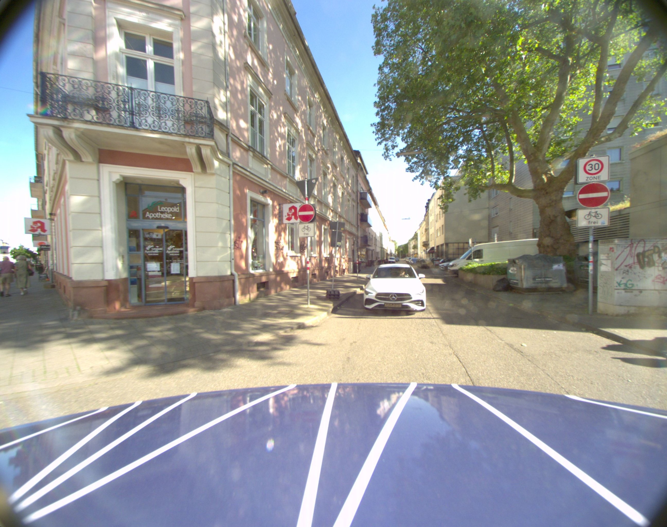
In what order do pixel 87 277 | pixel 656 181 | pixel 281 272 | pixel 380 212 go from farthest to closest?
pixel 380 212 → pixel 656 181 → pixel 281 272 → pixel 87 277

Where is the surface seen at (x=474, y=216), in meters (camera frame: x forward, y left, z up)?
(34.98, -20.87, 7.47)

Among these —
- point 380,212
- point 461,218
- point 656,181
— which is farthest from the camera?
point 380,212

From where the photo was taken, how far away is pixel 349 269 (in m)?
22.2

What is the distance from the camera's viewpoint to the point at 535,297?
959 centimetres

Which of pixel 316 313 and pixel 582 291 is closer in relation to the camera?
pixel 316 313

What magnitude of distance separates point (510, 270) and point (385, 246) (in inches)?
2582

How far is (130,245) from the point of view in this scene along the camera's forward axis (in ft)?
22.8

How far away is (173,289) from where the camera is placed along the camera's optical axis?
29.4ft

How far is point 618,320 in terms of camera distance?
5.48 meters

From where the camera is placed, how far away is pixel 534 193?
14.1m

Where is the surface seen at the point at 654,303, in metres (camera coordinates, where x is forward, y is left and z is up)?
(5.28, -7.22, -0.85)

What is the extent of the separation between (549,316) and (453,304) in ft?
9.50

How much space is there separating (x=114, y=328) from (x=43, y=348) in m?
1.08

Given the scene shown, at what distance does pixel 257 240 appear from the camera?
9.26m

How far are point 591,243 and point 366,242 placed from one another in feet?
62.1

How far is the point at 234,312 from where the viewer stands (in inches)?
268

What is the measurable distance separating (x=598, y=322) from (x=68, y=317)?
13973mm

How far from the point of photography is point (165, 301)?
8.29 m

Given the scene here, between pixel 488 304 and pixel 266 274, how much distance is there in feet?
29.5

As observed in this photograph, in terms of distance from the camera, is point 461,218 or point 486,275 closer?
point 486,275

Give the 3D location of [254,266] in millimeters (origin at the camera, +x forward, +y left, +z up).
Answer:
(8872, 3056, -34)

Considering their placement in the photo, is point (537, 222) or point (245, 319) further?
point (537, 222)
